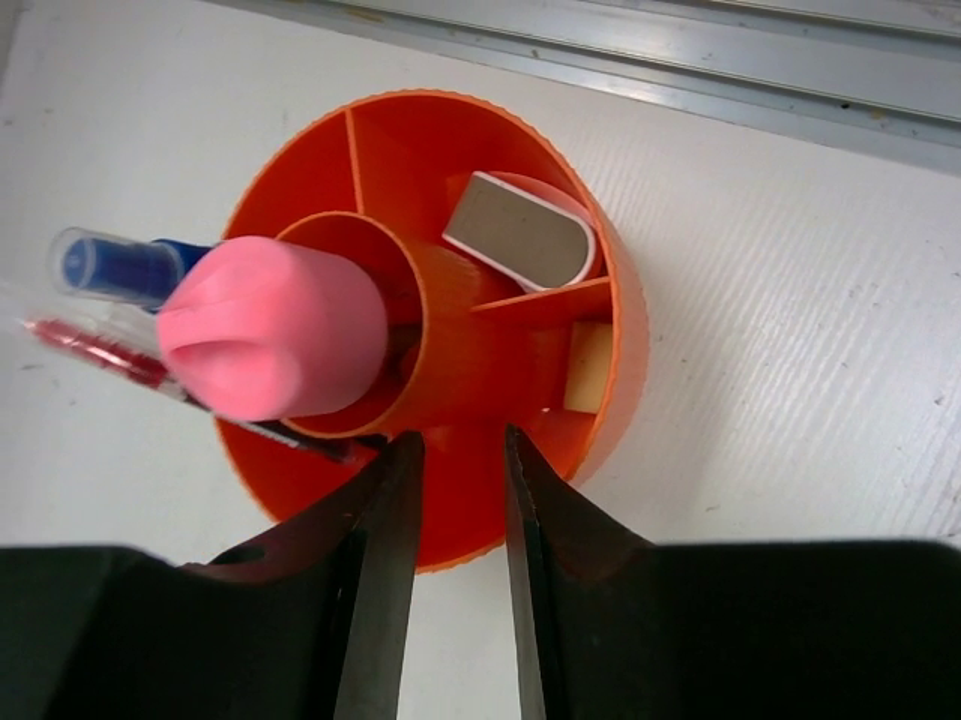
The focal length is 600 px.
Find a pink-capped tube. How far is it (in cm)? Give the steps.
Pixel: (272, 335)
Edge pixels: (156, 329), (389, 329)
Span in the image = 389 - 156 = 233 px
Physical span ≈ 5.1 cm
Distance = focal length × physical span / span in the image = 600 × 5.1 / 233 = 13.1 cm
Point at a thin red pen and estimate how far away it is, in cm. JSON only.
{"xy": [90, 350], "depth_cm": 18.0}
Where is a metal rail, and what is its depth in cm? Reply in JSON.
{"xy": [676, 62], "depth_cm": 26.0}
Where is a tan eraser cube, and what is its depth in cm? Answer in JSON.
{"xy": [589, 365], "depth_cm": 21.5}
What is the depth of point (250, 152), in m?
0.331
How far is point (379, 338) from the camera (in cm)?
14.5
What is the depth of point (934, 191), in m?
0.207
